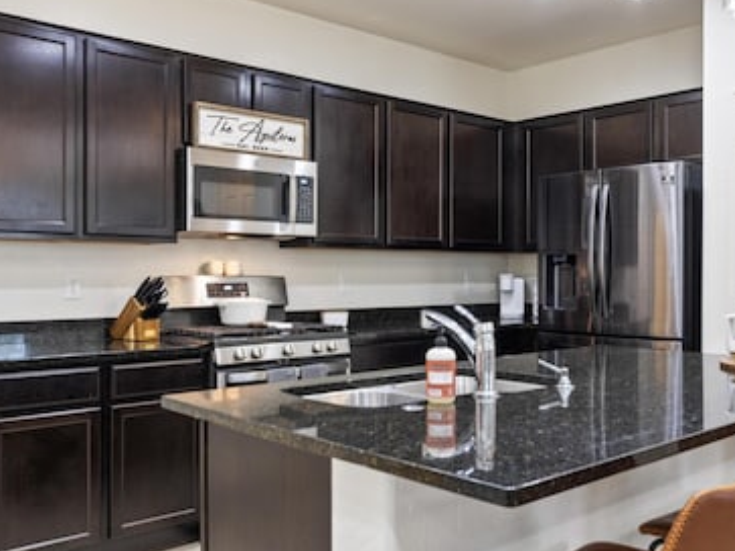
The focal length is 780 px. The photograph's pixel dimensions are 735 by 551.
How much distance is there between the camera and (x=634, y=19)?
4689mm

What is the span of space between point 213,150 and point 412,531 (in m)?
2.90

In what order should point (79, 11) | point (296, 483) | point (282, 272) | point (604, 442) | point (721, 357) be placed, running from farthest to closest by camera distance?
point (282, 272)
point (79, 11)
point (721, 357)
point (296, 483)
point (604, 442)

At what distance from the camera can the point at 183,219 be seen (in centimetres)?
392

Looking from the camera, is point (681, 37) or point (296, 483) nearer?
point (296, 483)

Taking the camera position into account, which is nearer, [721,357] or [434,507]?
[434,507]

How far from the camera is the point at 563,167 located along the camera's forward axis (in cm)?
523

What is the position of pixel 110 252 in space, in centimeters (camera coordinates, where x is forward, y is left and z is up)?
(402, 130, 12)

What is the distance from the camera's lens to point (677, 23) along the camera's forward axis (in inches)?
186

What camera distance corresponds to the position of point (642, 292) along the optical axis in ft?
13.7

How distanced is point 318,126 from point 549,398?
2905mm

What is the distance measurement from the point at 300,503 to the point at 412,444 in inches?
16.4

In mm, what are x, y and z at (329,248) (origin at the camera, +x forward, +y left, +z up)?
(4707, 228, 165)

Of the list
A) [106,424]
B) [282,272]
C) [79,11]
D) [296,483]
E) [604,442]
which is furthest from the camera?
[282,272]

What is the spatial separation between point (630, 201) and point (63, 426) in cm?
307

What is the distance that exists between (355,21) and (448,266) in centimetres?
184

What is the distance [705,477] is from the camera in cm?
220

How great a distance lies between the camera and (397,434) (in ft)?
4.78

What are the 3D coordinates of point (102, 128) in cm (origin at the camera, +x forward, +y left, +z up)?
(369, 123, 68)

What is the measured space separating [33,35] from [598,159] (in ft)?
11.0

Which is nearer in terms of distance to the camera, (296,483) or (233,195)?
(296,483)

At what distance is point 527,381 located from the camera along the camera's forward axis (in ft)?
7.74

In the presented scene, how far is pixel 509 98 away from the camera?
5963mm
